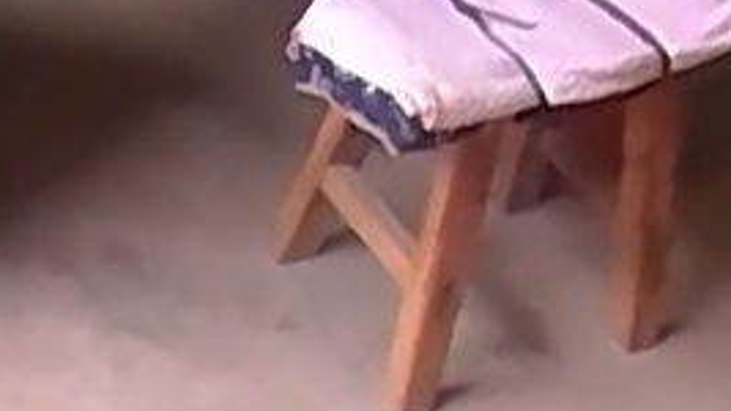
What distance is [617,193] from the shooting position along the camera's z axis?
157.7cm

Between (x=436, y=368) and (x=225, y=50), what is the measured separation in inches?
27.13

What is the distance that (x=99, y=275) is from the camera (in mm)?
1582

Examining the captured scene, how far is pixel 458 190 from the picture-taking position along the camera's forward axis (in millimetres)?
1405

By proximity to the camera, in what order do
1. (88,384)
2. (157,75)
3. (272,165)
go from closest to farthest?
1. (88,384)
2. (272,165)
3. (157,75)

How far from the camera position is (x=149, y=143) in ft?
5.826

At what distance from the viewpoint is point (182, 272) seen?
1.577m

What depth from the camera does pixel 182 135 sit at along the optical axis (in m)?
1.769

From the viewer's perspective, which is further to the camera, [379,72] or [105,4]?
[105,4]

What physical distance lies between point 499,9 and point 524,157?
32.4 cm

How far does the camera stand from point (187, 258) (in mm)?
1590

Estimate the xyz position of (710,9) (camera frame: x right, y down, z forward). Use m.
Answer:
(0.312, -0.178, 1.436)

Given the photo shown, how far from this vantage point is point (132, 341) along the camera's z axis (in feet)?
4.986

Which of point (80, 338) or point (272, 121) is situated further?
point (272, 121)

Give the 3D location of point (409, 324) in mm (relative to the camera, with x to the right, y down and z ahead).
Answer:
(41, 112, 1477)

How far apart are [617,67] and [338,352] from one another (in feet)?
1.255

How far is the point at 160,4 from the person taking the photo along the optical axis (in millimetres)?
2144

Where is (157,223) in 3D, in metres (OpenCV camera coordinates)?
(-0.220, 0.019, 1.652)

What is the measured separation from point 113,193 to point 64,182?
66 mm

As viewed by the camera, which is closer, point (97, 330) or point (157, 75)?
point (97, 330)

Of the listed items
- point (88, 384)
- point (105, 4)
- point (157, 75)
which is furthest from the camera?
point (105, 4)

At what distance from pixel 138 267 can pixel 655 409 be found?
0.544m
